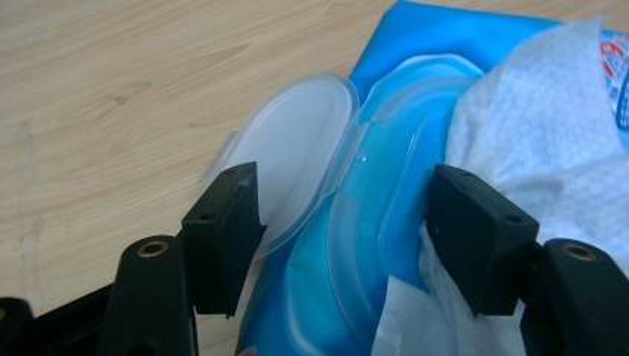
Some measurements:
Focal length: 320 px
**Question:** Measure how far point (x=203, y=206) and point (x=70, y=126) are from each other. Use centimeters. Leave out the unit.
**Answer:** 18.8

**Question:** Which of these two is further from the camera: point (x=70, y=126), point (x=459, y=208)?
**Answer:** point (x=70, y=126)

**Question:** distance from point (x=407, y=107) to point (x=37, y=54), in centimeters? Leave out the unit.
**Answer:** 28.1

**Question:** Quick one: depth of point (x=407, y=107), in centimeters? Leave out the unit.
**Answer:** 12.3

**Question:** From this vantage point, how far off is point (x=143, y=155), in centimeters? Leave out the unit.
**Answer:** 19.1

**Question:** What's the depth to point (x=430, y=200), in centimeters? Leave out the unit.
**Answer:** 10.2

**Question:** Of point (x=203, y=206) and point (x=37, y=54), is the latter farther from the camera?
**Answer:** yes

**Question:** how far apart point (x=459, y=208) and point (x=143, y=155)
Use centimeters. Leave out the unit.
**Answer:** 17.7

